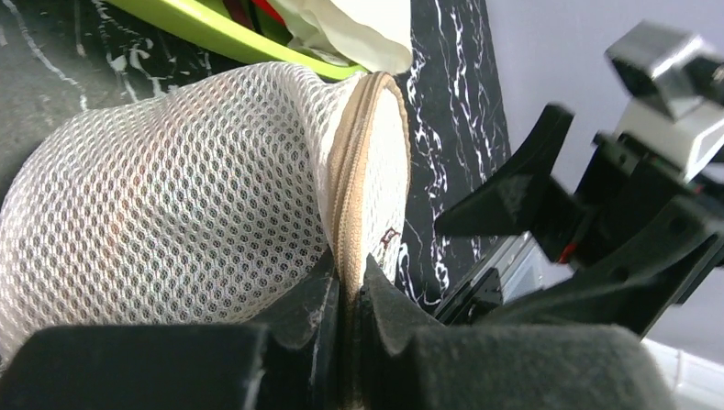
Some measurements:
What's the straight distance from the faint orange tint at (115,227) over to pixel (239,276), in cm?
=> Close to 5.3 centimetres.
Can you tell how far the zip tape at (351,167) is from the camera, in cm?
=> Depth: 12.1 centimetres.
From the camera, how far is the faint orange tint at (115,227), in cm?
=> Approximately 15.2 centimetres.
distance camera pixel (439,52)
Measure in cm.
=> Estimated at 50.0 centimetres.
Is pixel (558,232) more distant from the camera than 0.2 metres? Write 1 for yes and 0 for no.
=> 1
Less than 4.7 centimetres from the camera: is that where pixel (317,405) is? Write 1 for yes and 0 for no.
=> 0
